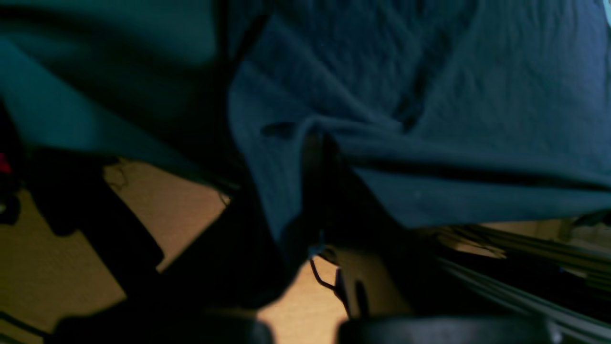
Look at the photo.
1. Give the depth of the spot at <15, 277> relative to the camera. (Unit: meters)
0.637 meters
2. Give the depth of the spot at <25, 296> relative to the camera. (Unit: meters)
0.649 meters
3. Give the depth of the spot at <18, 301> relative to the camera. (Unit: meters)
0.645 meters
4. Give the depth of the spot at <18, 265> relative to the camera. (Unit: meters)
0.639 meters
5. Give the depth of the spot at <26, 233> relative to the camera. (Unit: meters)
0.640 meters
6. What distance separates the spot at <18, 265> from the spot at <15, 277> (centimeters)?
3.1 centimeters
